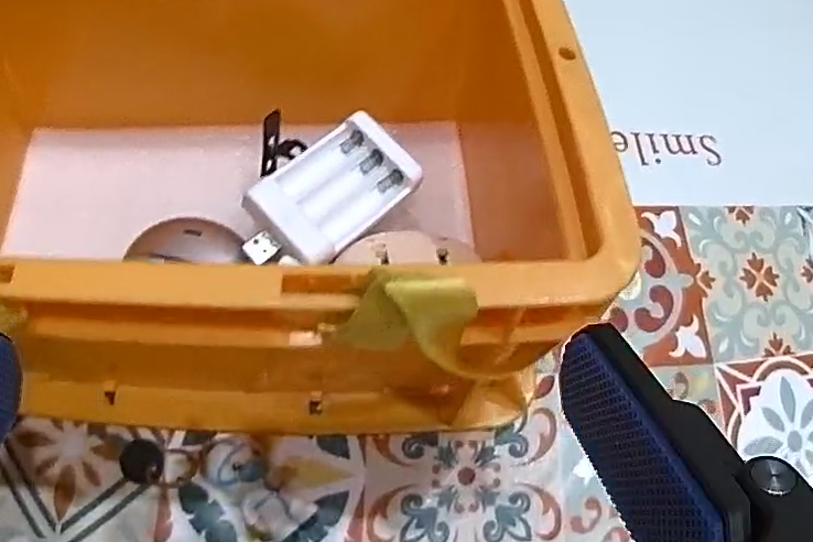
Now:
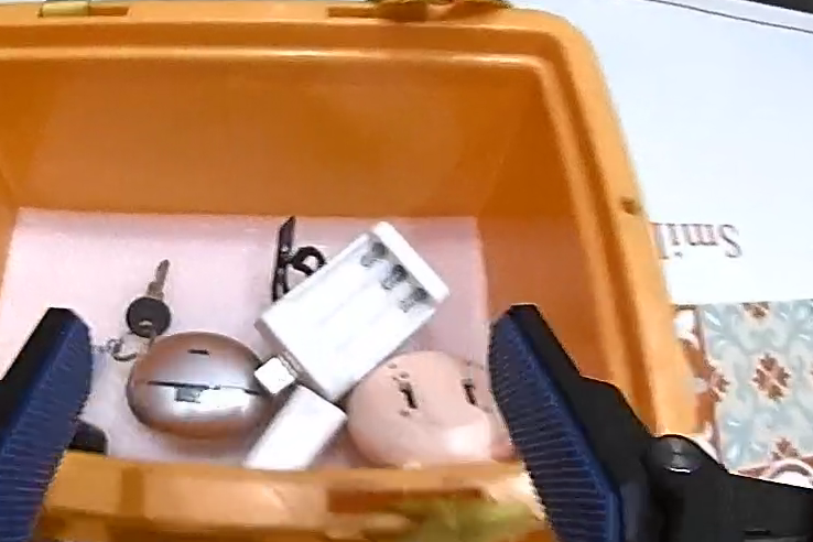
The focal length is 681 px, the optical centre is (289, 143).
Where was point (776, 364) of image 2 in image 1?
[763, 264]
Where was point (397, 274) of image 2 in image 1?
[374, 158]
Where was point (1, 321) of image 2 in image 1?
[14, 227]
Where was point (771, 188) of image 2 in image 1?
[752, 105]
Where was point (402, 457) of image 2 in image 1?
hidden
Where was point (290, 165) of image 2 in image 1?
[275, 69]
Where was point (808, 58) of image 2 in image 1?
out of view
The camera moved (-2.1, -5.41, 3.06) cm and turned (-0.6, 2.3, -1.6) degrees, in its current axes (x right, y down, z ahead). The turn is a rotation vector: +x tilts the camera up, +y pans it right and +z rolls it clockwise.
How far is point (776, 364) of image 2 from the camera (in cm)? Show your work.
Match in image 1: (763, 264)
Lens distortion: too large to triangulate
Depth ≈ 31.0 cm
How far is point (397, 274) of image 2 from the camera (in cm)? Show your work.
Match in image 1: (374, 158)
Lens distortion: small
Corrected for the turn = (374, 158) rotated by (0.6, -2.3, 1.6) degrees = (346, 153)
Shift in y = 153 − 274 = -121 px
Pixels from centre = 153 − 143 = 10 px
Depth = (focal length × move down − pixels from centre × move ahead) ÷ shift = (681 × (-5.41) − 10 × 3.06) ÷ (-121) = (-3684.21 − 30.6) ÷ (-121) = -3714.81 ÷ (-121) = 30.7 cm
